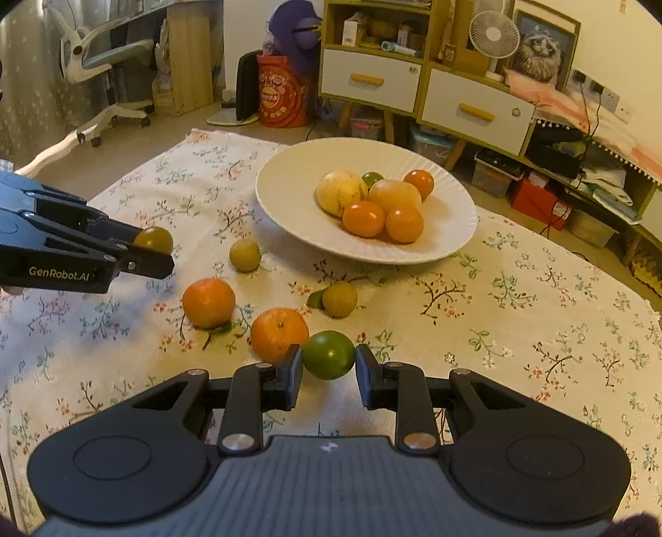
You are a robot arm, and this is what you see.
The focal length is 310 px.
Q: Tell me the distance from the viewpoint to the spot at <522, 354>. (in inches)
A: 8.1 in.
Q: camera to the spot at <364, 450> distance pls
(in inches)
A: 2.1 in.
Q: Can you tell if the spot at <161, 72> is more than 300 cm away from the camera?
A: No.
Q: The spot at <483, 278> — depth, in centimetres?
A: 25.8 cm.
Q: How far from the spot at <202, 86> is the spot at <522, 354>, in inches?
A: 77.5 in.
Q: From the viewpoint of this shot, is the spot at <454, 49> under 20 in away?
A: No.
